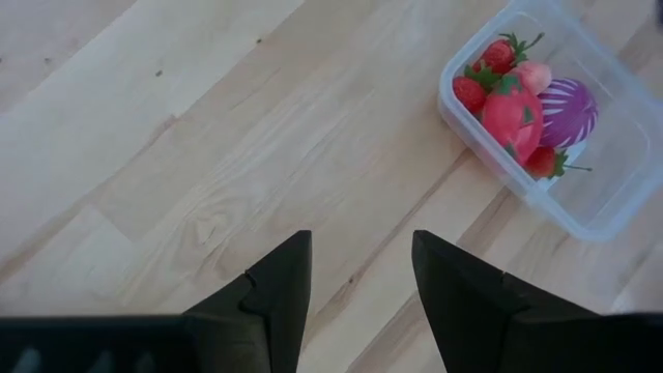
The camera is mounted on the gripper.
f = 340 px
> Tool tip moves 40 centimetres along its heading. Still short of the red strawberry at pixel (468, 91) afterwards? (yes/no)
No.
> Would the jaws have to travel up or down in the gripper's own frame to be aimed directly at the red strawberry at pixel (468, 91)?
Up.
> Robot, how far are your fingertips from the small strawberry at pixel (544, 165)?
23.2 centimetres.
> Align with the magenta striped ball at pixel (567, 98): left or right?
Right.
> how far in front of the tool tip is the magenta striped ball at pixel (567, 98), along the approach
16.7 centimetres.
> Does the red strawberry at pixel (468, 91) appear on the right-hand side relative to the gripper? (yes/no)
Yes.
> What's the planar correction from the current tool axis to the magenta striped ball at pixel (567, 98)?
Right by 16.7 centimetres, then up by 3.4 centimetres.
